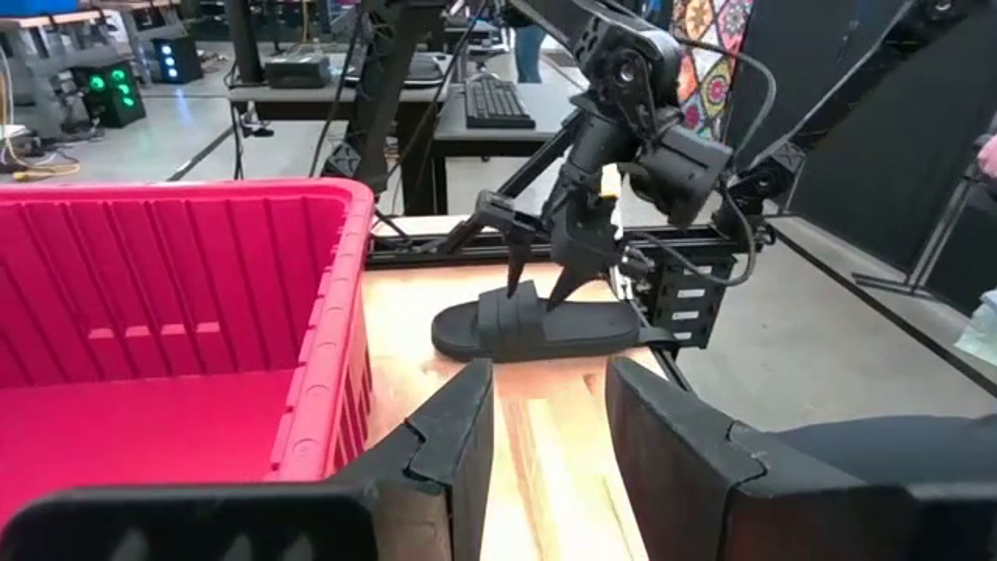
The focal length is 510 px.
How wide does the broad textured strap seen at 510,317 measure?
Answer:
7 centimetres
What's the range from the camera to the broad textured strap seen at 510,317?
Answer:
53 centimetres
